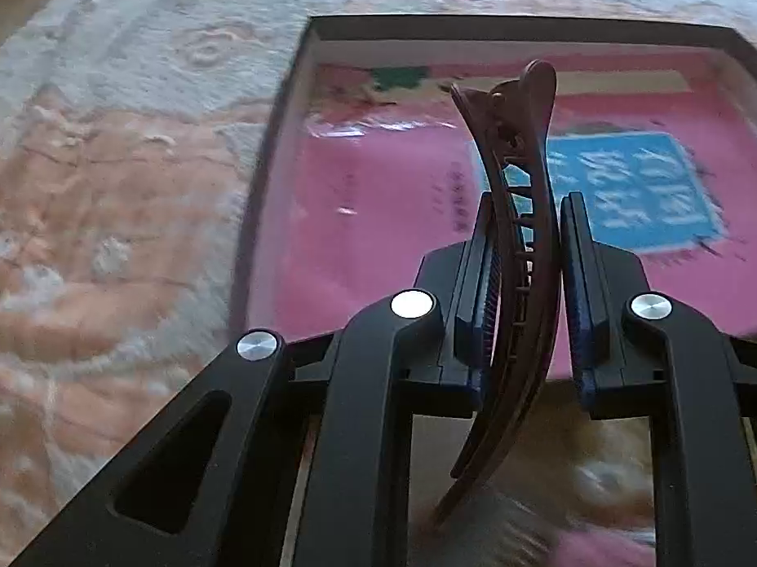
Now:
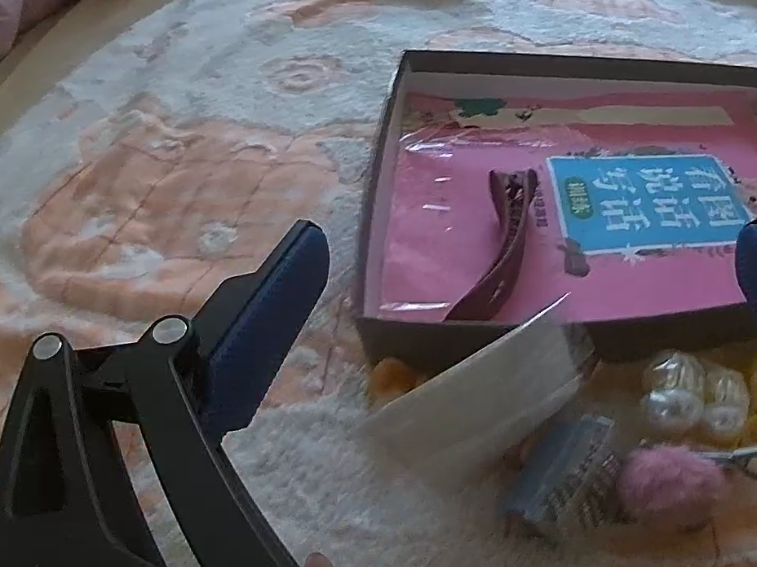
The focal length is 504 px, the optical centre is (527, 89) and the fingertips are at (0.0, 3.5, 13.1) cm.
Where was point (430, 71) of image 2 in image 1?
[342, 39]
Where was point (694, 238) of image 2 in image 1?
[644, 241]
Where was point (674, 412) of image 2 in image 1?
[609, 485]
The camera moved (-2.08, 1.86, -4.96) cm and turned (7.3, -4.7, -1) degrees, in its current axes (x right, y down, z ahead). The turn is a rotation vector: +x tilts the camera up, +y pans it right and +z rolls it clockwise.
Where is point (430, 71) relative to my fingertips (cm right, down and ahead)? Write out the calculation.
In image 1: (342, 39)
Lens distortion: too large to triangulate
Depth ≈ 35.7 cm
Right of the camera = (x − centre x) × depth ÷ focal length = (430 − 527) × 35.7 ÷ 504 = -6.9 cm
Down from the camera = (y − centre y) × depth ÷ focal length = (71 − 89) × 35.7 ÷ 504 = -1.3 cm
Offset = (right, down, depth) − fingertips = (-6.9, -1.3, 35.7) − (0.0, 3.5, 13.1) = (-6.9, -4.8, 22.6) cm
Between the fingers? no
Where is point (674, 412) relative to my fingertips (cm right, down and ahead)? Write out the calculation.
In image 1: (609, 485)
Lens distortion: too large to triangulate
Depth ≈ 14.7 cm
Right of the camera ≈ 5.2 cm
Down from the camera ≈ 11.5 cm
Offset = (right, down, depth) − fingertips = (5.2, 11.5, 14.7) − (0.0, 3.5, 13.1) = (5.2, 8.0, 1.6) cm
Between the fingers? no
